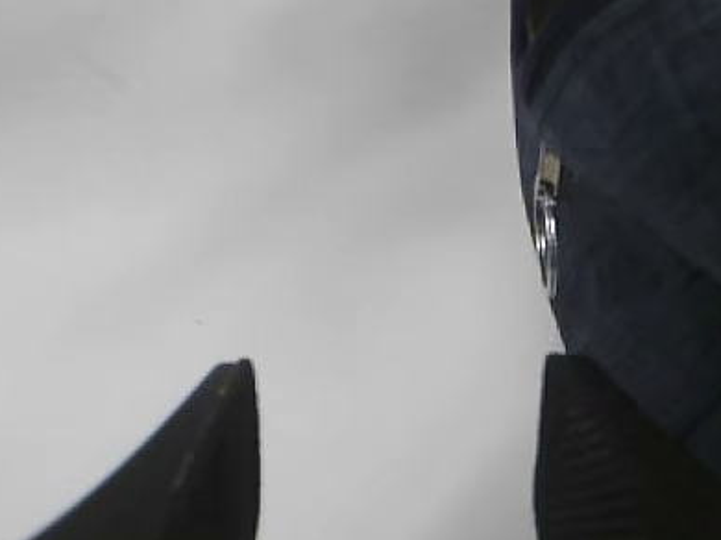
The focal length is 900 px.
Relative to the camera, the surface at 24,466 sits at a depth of 28 centimetres.
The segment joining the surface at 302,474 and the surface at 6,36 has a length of 27 centimetres.
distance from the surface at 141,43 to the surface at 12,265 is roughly 13 centimetres
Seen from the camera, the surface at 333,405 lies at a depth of 28 centimetres.
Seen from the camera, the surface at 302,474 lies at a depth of 27 centimetres.
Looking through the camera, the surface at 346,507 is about 26 centimetres away.
